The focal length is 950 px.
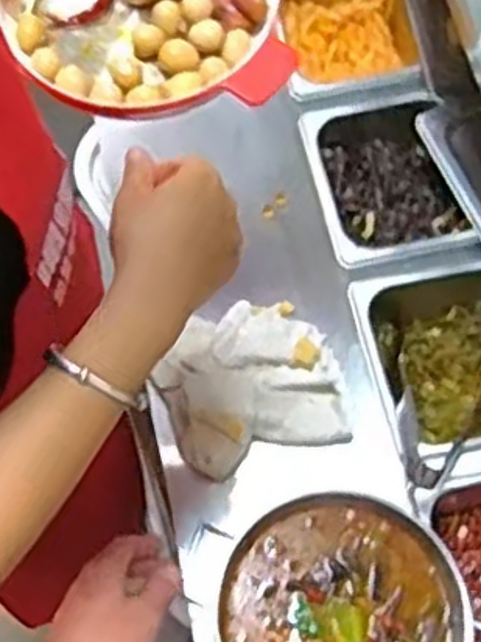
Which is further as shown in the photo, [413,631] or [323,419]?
[323,419]

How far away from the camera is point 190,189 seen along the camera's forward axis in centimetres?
53.7

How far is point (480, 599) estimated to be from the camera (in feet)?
2.83

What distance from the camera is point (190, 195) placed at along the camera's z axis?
53.5cm

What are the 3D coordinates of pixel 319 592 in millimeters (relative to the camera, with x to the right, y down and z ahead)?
(60, 207, 727)

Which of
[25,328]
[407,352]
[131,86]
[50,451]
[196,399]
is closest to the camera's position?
[50,451]

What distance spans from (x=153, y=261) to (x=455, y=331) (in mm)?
511

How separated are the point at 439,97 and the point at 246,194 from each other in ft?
0.69

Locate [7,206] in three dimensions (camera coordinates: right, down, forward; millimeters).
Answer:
(-113, -55, 451)

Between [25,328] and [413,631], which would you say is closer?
[25,328]

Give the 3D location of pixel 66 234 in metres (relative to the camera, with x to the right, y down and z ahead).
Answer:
(-0.112, -0.055, 0.600)

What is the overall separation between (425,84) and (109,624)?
2.013ft

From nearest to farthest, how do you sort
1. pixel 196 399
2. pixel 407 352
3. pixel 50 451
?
pixel 50 451 < pixel 196 399 < pixel 407 352

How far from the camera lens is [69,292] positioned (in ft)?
2.02

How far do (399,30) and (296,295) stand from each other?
36.6 cm

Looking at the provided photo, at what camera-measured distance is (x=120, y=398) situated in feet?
1.65

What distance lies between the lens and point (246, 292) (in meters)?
0.88

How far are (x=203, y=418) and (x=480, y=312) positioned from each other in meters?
0.31

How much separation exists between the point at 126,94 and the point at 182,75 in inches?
1.78

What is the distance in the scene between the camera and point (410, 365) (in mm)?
930

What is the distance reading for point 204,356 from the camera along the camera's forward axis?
807mm

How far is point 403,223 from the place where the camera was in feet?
3.16
